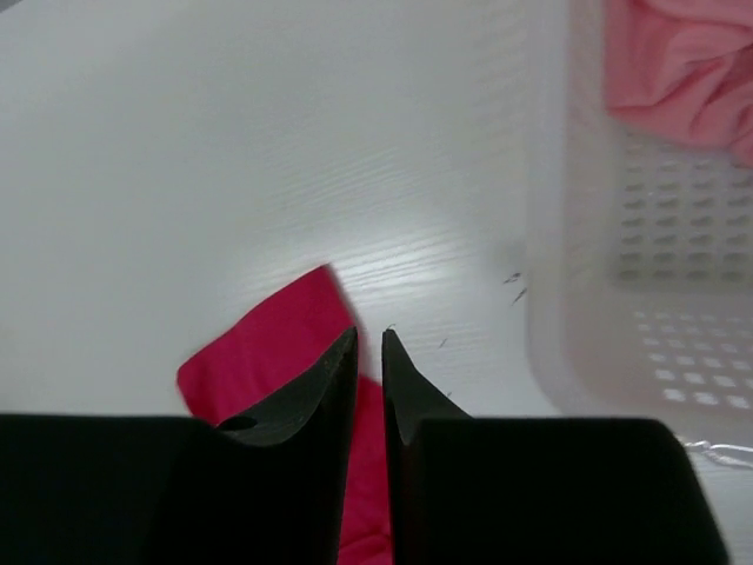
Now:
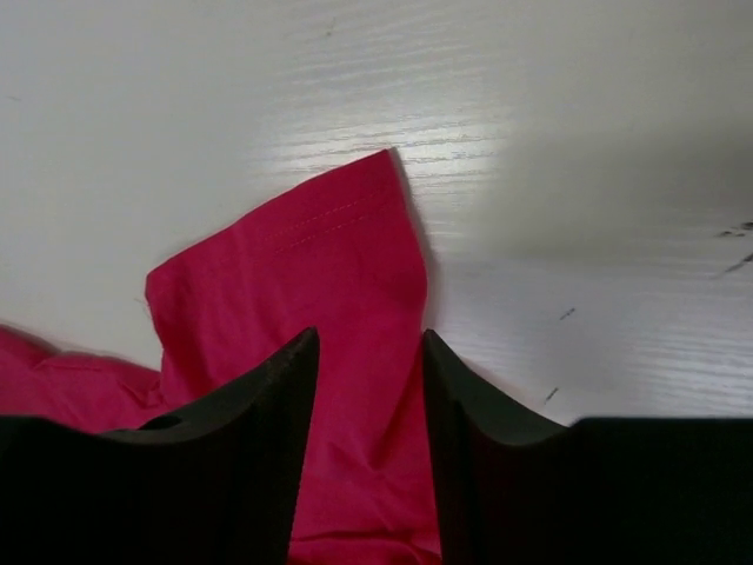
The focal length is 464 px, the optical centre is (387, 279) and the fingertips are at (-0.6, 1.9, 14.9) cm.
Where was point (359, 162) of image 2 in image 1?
[311, 272]
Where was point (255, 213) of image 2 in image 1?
[250, 314]
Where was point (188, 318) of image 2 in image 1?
[208, 392]
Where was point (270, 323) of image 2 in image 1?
[264, 385]
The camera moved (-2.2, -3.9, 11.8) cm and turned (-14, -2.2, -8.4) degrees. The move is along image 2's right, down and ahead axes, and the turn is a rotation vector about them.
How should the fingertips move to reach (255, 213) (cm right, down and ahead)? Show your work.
Same point in image 1: (250, 314)
Lens distortion: small
Without the rotation = (250, 314) rotated by (14, 2.2, 8.4) degrees = (272, 181)
Disparity in y = 181 − 213 = -32 px
Pixels from centre = 181 − 279 = -98 px
Depth = (focal length × move down − pixels from centre × move ahead) ÷ disparity = (464 × (-3.9) − (-98) × 11.8) ÷ (-32) = (-1809.6 − (-1156.4)) ÷ (-32) = -653.2 ÷ (-32) = 20.4 cm
Right of the camera = (x − centre x) × depth ÷ focal length = (255 − 387) × 20.4 ÷ 464 = -5.8 cm
Down from the camera = (y − centre y) × depth ÷ focal length = (213 − 279) × 20.4 ÷ 464 = -2.9 cm
From the fingertips = (right, down, depth) − fingertips = (-5.8, -2.9, 20.4) − (-0.6, 1.9, 14.9) = (-5.2, -4.8, 5.5) cm
Would the fingertips close on that exact spot? no
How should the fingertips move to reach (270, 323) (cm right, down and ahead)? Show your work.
Same point in image 1: (264, 385)
Lens distortion: small
Without the rotation = (264, 385) rotated by (14, 2.2, 8.4) degrees = (280, 253)
Disparity in y = 253 − 323 = -70 px
Pixels from centre = 253 − 279 = -26 px
Depth = (focal length × move down − pixels from centre × move ahead) ÷ disparity = (464 × (-3.9) − (-26) × 11.8) ÷ (-70) = (-1809.6 − (-306.8)) ÷ (-70) = -1502.8 ÷ (-70) = 21.5 cm
Right of the camera = (x − centre x) × depth ÷ focal length = (270 − 387) × 21.5 ÷ 464 = -5.4 cm
Down from the camera = (y − centre y) × depth ÷ focal length = (323 − 279) × 21.5 ÷ 464 = 2.0 cm
From the fingertips = (right, down, depth) − fingertips = (-5.4, 2.0, 21.5) − (-0.6, 1.9, 14.9) = (-4.8, 0.1, 6.6) cm
Would the fingertips close on that exact spot? no
